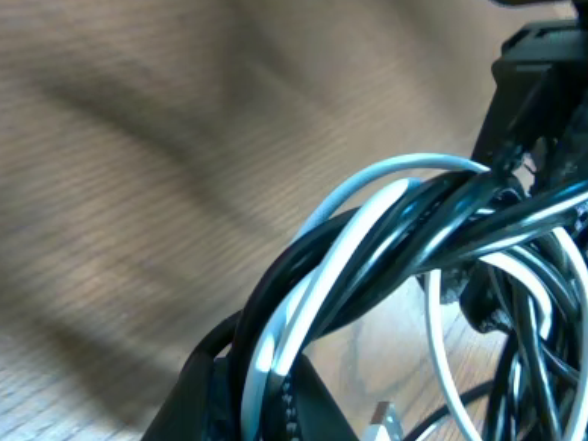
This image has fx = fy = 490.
| the point at <218, 359> range from camera | 8.9 cm |
| distance camera to the point at <417, 252> | 9.0 cm |
| spatial distance the point at <417, 252> to the point at <73, 411> | 12.9 cm |
| the point at <73, 411> observed depth | 15.7 cm |
